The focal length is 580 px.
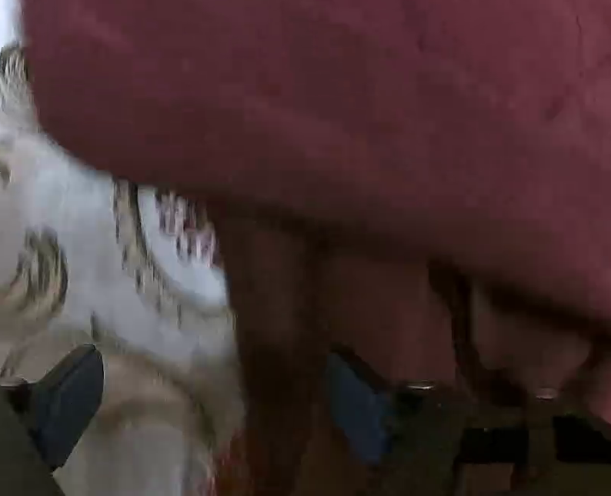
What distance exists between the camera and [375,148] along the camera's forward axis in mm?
221

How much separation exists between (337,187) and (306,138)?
0.023m

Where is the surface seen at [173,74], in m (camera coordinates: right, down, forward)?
(-0.048, -0.064, 0.203)

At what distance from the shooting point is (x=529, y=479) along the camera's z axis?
0.071m

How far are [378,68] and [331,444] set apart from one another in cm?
15.3

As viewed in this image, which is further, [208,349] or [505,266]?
[505,266]

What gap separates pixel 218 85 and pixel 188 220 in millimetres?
55

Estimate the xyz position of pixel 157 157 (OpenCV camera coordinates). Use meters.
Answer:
(-0.050, -0.031, 0.191)

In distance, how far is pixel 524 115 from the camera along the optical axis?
0.262 metres

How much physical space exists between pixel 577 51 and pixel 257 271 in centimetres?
23.2

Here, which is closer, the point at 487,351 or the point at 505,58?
the point at 487,351

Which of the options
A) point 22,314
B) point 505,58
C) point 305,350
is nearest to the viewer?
point 22,314

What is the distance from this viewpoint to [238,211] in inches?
7.85

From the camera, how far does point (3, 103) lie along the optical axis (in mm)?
188

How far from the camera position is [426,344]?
7.74 inches

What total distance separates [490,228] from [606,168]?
4.03 inches

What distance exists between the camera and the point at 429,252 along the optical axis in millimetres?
207

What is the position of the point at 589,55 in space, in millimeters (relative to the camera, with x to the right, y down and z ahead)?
(170, -108, 296)

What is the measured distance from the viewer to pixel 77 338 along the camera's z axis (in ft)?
0.556

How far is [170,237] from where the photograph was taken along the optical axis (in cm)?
19.2

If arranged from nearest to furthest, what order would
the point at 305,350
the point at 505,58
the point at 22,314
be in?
the point at 22,314 < the point at 305,350 < the point at 505,58

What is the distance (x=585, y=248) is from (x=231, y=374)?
169 millimetres

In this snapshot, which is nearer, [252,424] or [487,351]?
[252,424]
